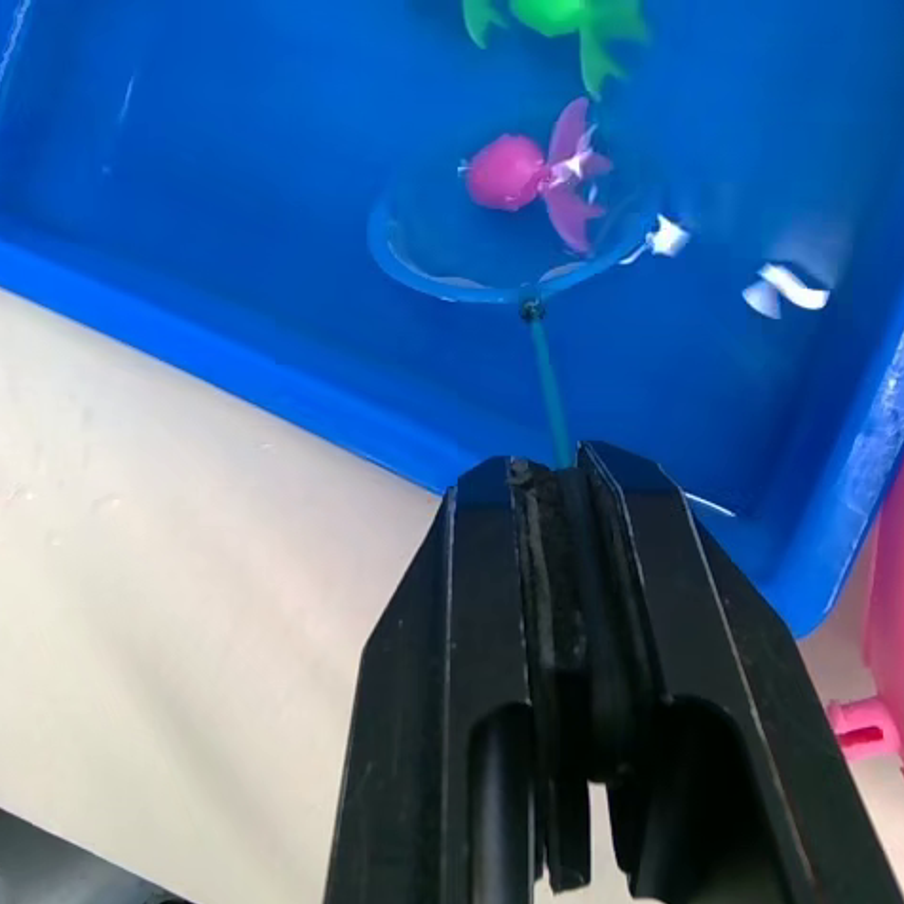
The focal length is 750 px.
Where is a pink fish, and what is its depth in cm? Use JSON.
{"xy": [511, 171], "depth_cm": 18.8}
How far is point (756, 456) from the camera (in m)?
0.182
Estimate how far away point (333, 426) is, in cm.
15.7
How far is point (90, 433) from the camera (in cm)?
26.0
